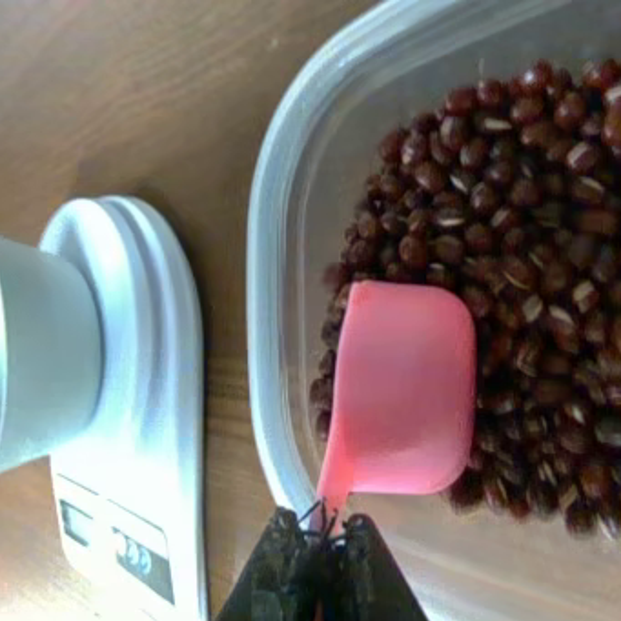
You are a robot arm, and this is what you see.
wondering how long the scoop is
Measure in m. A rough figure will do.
0.04
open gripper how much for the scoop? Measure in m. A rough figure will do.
0.03
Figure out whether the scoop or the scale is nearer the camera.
scoop
